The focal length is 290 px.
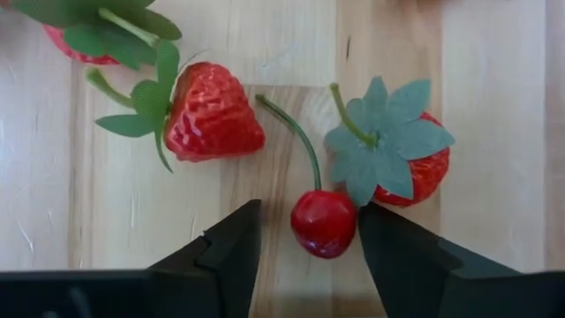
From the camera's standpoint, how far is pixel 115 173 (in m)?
0.107

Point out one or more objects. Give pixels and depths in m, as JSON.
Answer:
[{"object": "strawberry", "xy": [212, 112], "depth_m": 0.087}, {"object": "red cherry", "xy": [322, 223], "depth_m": 0.092}]

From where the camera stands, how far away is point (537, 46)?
0.392 ft

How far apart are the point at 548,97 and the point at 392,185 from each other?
9.0 centimetres

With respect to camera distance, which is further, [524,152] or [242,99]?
[524,152]

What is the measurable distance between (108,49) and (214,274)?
0.262 ft

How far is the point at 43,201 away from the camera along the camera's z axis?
105 mm

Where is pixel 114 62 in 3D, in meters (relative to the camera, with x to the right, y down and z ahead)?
(-0.058, -0.034, 0.096)

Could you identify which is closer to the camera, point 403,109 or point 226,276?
point 226,276

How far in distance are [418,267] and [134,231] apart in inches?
3.84

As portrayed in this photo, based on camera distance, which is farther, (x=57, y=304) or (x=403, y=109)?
(x=403, y=109)

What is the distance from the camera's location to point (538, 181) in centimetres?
11.9

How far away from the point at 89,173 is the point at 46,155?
0.017 meters

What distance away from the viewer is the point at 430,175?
0.086 metres

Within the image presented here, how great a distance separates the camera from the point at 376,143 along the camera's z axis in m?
0.093

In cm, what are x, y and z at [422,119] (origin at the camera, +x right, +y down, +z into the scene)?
(4.0, -1.2, 8.4)

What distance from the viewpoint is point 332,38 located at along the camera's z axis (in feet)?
0.373

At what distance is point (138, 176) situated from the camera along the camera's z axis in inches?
4.25
